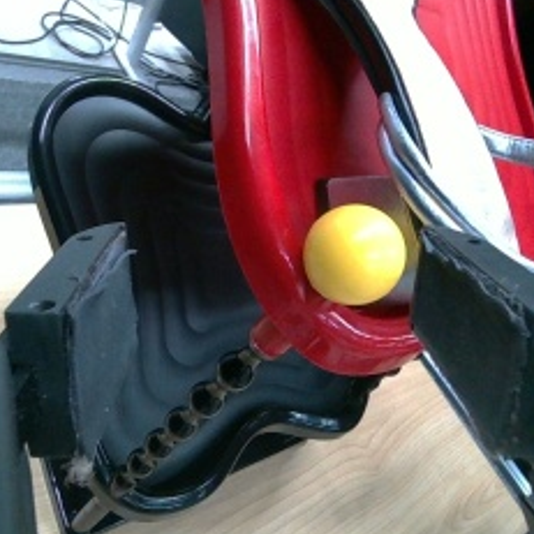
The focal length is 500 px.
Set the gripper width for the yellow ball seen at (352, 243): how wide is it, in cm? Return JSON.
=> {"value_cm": 3.1}
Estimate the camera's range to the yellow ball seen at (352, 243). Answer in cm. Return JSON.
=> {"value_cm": 14.8}
